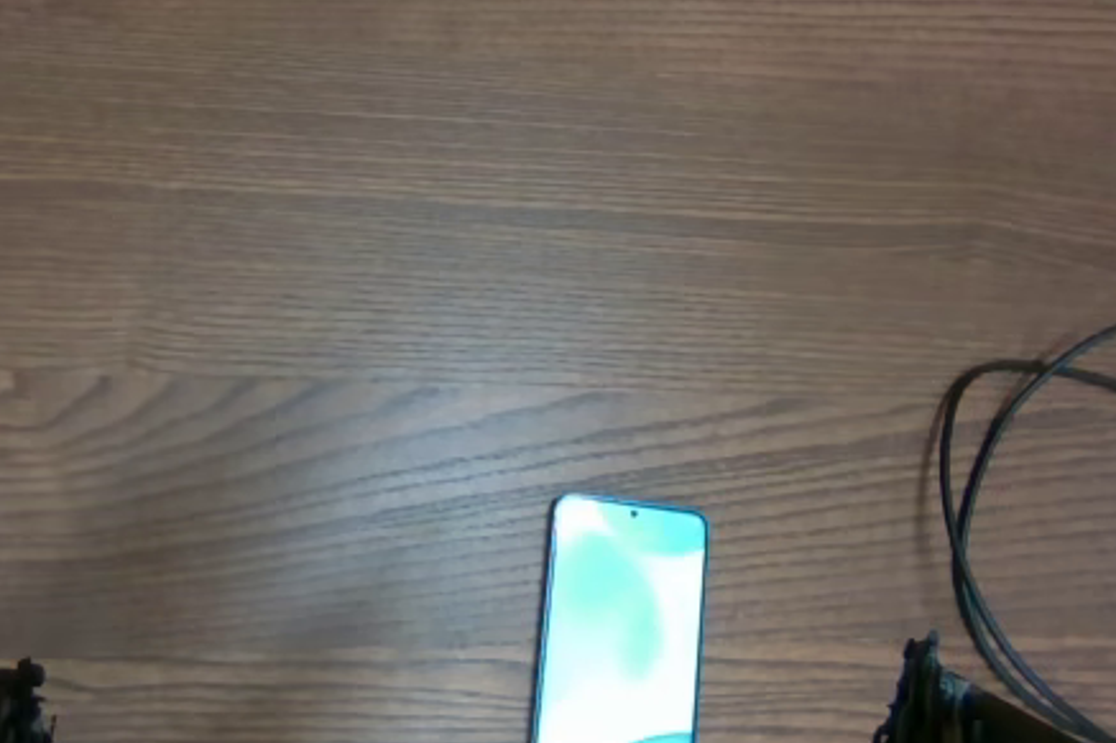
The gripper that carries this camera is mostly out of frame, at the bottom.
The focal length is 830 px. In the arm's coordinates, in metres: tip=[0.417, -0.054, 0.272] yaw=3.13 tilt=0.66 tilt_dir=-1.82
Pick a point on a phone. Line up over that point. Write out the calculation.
Phone: at (624, 611)
Going straight down, the gripper lands at: (327, 613)
Offset right in the image: about 0.134 m
Offset up in the image: about 0.001 m
Image right, in the arm's axes = (cos(yaw), sin(yaw)) = (cos(3.13), sin(3.13)) = (-1.000, 0.012)
Image up, in the arm's axes = (-sin(yaw), cos(yaw)) = (-0.012, -1.000)
Move = offset right * image right + offset up * image up = 0.134 * (-1.000, 0.012) + 0.001 * (-0.012, -1.000) = (-0.134, 0.001) m
Goal = tip + move = (0.417, -0.054) + (-0.134, 0.001) = (0.283, -0.053) m
Length of the move = sqrt((-0.134)^2 + 0.001^2) = 0.134 m
Lined up before the move (within 0.02 m)? 0.134 >= 0.02, so no
